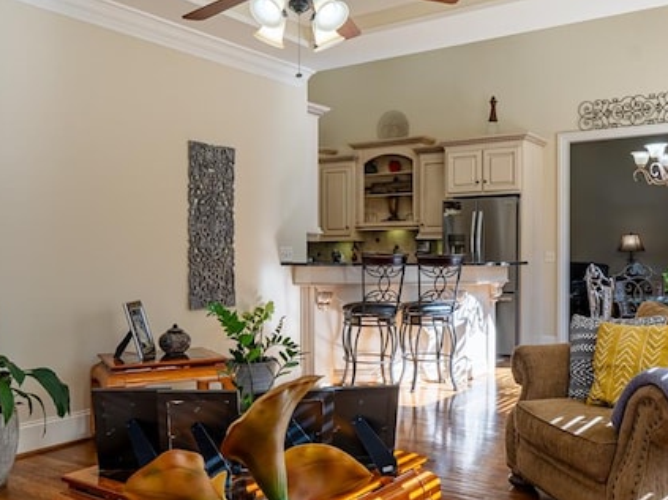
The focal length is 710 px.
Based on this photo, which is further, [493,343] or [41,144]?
[493,343]

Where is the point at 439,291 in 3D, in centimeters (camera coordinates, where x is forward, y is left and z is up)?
(594, -89, -34)

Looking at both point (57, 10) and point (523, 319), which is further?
point (523, 319)

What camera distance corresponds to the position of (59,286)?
4197 mm

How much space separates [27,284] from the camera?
4035 mm

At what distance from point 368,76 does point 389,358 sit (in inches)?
177

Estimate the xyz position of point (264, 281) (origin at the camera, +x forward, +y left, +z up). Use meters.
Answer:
(5.72, 0.56, -0.25)

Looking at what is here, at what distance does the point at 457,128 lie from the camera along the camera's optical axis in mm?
8534

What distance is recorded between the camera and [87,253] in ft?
14.3

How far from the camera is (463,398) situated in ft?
17.7

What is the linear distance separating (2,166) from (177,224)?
1.29m

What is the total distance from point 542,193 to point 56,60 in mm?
5491

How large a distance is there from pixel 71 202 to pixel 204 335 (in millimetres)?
1425

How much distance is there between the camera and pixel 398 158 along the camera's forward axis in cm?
883

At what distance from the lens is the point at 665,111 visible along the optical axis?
7272mm

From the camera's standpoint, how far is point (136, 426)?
2180 mm

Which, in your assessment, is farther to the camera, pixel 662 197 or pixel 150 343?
pixel 662 197

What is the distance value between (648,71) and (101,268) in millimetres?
5903

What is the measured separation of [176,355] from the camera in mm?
4277

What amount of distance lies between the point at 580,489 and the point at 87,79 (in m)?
3.54

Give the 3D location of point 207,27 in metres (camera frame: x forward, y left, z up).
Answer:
(4.88, 0.86, 1.51)

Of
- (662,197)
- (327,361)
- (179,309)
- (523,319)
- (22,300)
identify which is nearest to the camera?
(22,300)

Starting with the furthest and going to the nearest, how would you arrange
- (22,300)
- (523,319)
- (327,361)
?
(523,319)
(327,361)
(22,300)
